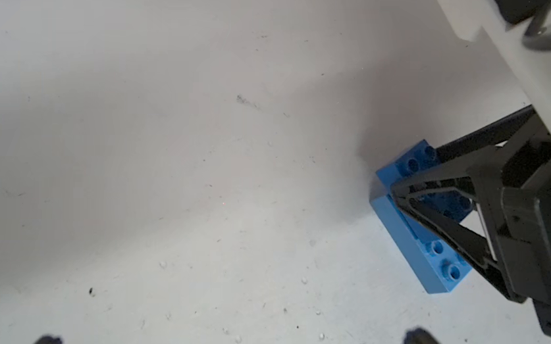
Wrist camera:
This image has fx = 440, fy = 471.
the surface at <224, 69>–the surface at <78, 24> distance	10 cm
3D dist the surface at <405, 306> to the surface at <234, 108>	15 cm
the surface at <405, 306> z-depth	29 cm
